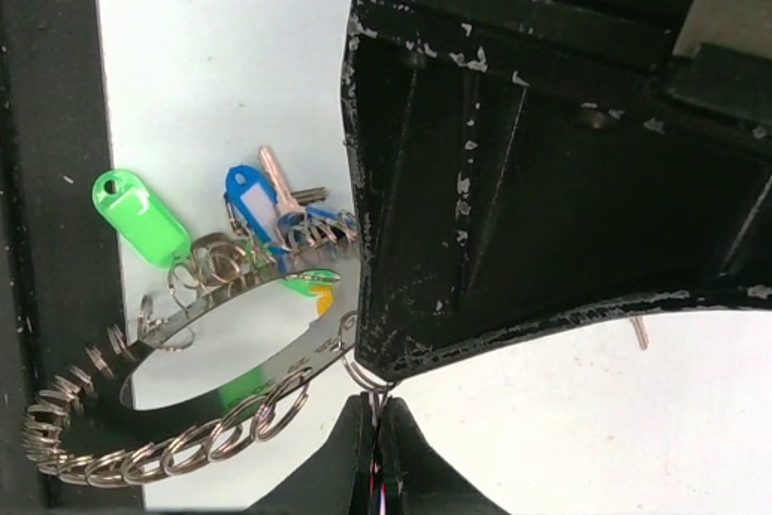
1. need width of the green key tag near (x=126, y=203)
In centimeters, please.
Roughly 2.2cm
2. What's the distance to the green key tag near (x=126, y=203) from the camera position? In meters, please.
Roughly 0.254m
